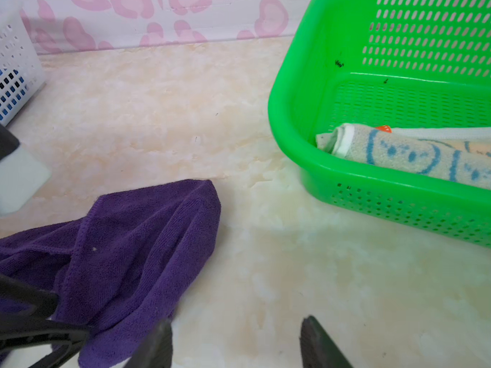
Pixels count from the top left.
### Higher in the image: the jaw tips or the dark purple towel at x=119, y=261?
In the image, the dark purple towel at x=119, y=261 appears higher than the jaw tips.

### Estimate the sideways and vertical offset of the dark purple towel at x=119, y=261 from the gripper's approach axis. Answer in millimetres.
It's 91 mm to the left and 47 mm down in the gripper's frame.

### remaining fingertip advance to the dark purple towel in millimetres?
Estimated 92 mm.

